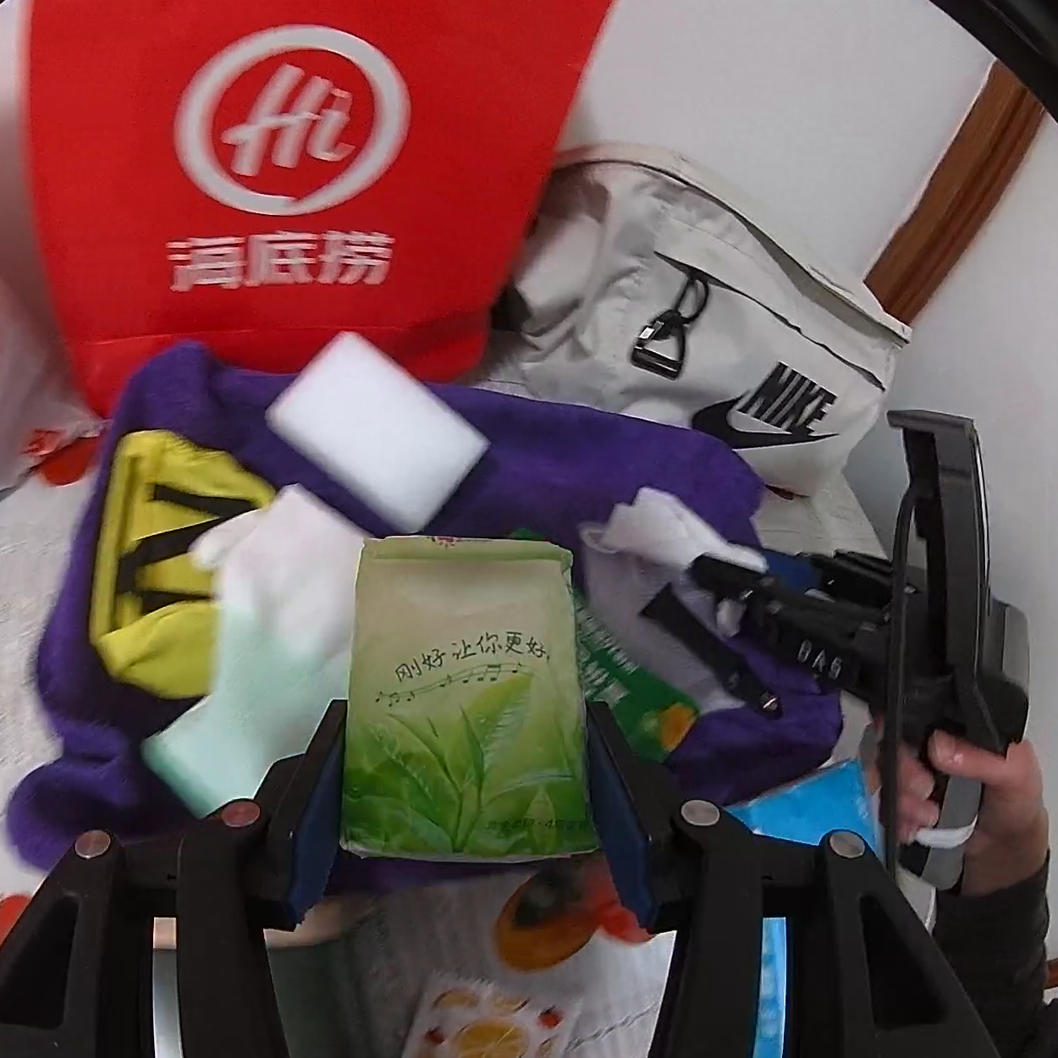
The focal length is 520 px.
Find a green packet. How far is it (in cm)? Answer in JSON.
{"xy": [465, 724], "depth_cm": 10.2}
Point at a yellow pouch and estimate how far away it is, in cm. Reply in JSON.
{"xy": [154, 614], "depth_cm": 15.1}
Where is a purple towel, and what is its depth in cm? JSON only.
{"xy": [559, 468], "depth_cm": 27.9}
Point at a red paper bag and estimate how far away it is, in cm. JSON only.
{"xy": [267, 174], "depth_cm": 14.5}
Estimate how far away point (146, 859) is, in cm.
6.5
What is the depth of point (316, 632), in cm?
16.0
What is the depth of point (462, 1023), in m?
0.14
